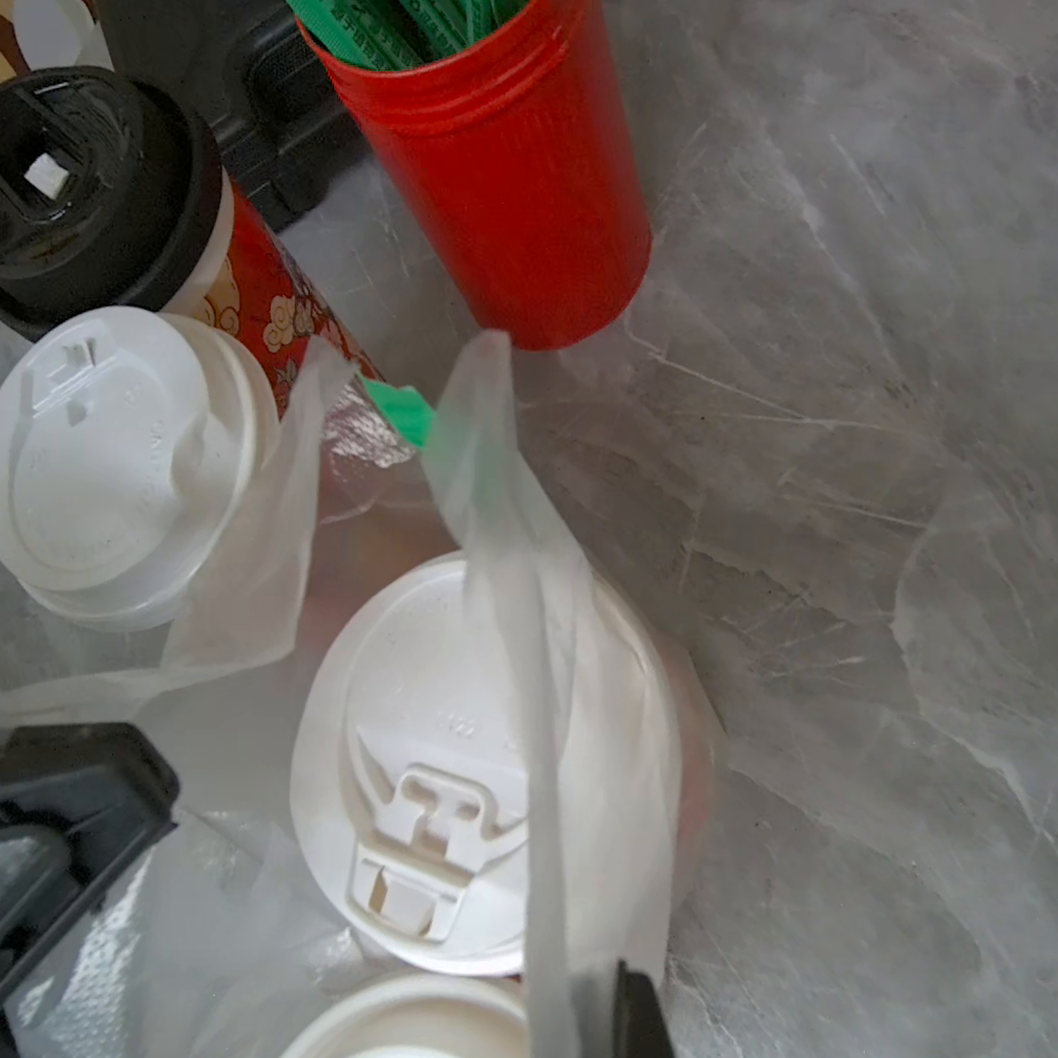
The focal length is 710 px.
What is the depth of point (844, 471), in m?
0.325
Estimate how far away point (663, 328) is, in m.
0.360
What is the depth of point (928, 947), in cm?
28.2
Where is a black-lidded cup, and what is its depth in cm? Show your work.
Pixel: (81, 188)
Edges: (29, 338), (239, 194)
Size in pixels = √((239 - 29)² + (338 - 194)²) = 255 px
Real size ≈ 7.8 cm
Depth = focal length · real size / size in pixels = 710 · 7.8 / 255 = 21.7 cm
